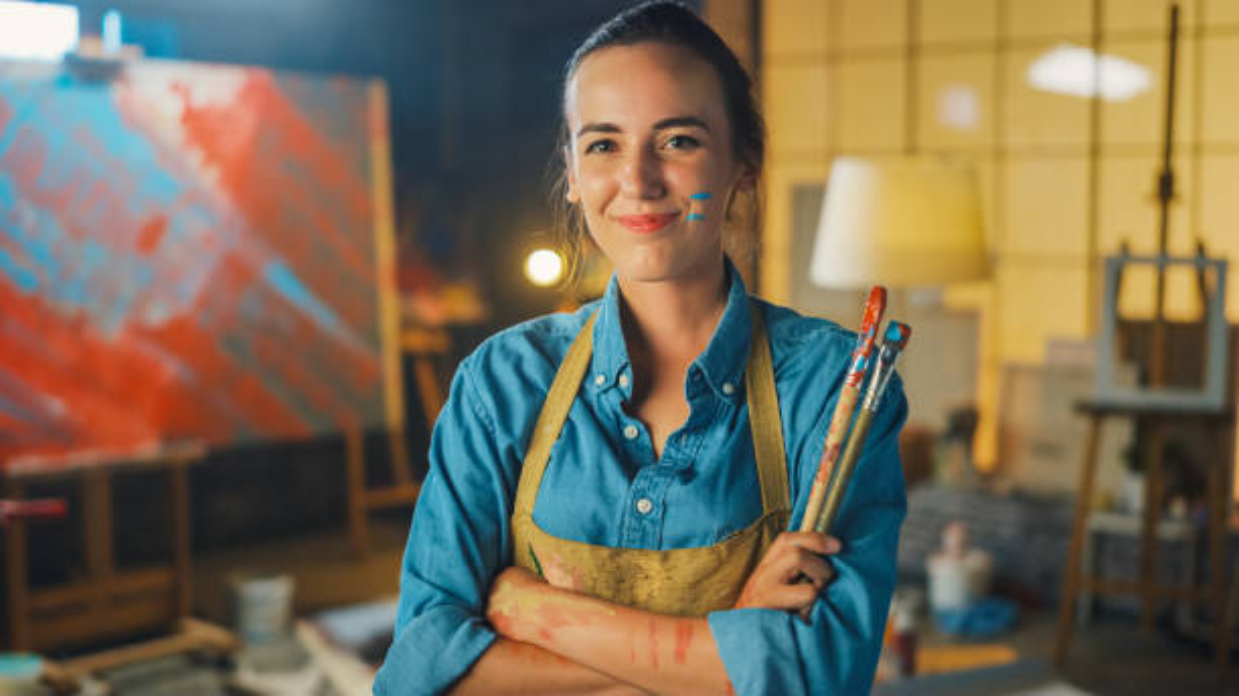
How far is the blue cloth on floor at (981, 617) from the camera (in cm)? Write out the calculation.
Edges: (936, 629), (1019, 607)
Real size ≈ 28.3 cm
Apparent size = √((1019 − 936)² + (629 − 607)²) = 86 px
Focal length ≈ 1150 px
Distance from the camera = focal length × real size / apparent size = 1150 × 28.3 / 86 = 378.4 cm
